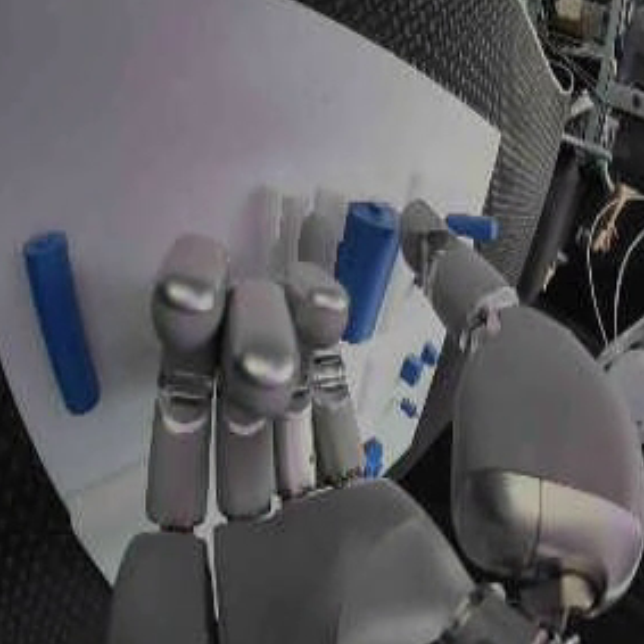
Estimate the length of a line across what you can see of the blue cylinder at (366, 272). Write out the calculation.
Physical span: about 2.7 cm
Edges: (338, 265), (388, 278)
Span in pixels = sqrt((388 - 338)^2 + (278 - 265)^2) = 52 px
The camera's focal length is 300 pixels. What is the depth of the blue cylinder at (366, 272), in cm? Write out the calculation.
Distance = focal length * physical span / span in pixels = 300 * 2.7 / 52 = 15.6 cm
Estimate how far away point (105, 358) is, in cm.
9.3
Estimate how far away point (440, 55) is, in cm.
18.2
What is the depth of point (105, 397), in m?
0.097
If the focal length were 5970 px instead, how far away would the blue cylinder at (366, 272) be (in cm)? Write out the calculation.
Distance = focal length * physical span / span in pixels = 5970 * 2.7 / 52 = 310.0 cm
